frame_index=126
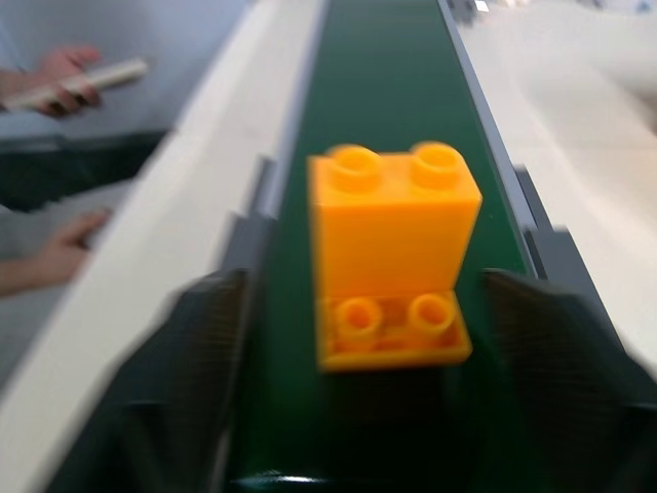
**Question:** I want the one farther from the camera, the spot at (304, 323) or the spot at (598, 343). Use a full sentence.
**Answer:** Of the spot at (304, 323) and the spot at (598, 343), the camera is farther from the spot at (304, 323).

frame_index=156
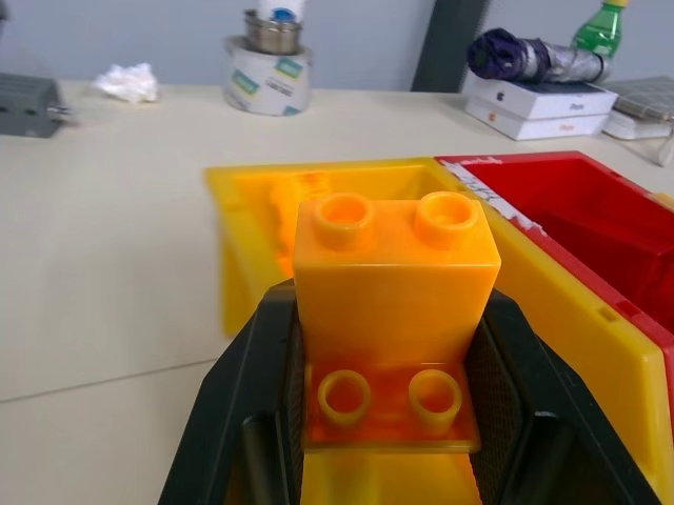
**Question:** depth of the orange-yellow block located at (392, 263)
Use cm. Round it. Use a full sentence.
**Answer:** As far as I can tell, the orange-yellow block located at (392, 263) is 7 centimeters from the camera.

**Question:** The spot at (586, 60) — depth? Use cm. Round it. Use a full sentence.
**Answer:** The estimated depth of the spot at (586, 60) from the camera is 56 centimeters.

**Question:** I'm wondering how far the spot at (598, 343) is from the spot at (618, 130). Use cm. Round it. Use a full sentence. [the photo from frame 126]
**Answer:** The actual distance between the spot at (618, 130) and the spot at (598, 343) is close to 31 centimeters.

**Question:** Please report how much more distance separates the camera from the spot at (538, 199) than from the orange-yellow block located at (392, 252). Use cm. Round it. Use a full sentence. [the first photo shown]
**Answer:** The range offset of the spot at (538, 199) beyond the orange-yellow block located at (392, 252) is 6 centimeters.

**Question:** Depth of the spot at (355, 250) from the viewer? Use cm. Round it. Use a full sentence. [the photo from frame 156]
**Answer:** Measured from the camera, the spot at (355, 250) is 7 centimeters away.

